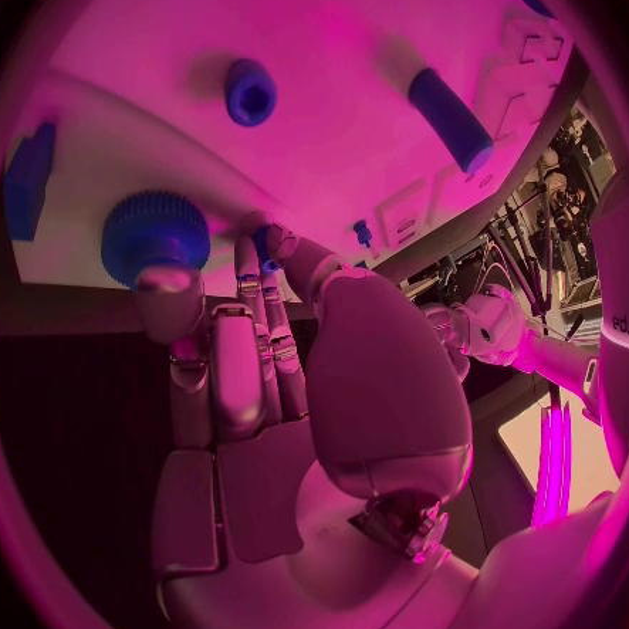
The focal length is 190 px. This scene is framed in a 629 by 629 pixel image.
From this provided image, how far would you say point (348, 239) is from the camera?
7.63 inches

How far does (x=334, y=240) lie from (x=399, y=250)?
0.184m

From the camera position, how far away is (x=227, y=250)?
0.416 feet

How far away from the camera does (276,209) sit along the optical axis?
113mm

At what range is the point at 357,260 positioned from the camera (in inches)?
10.24

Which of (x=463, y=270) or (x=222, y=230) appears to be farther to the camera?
(x=463, y=270)

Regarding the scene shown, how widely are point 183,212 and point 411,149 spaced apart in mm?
142

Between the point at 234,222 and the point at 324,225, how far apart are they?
7.5cm

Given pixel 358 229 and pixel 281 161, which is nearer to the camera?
pixel 281 161

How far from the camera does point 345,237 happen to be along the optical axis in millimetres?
188

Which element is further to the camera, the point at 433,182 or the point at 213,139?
the point at 433,182

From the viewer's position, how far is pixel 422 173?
5.17 inches

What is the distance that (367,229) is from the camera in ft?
0.556

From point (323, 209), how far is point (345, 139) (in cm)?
5.2

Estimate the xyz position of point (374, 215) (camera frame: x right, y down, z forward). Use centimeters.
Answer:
(5.7, -7.6, 16.9)

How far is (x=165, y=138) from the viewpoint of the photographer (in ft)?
0.154

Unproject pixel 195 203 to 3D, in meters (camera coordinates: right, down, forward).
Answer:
(-0.061, -0.045, 0.080)

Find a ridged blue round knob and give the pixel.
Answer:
(154, 236)
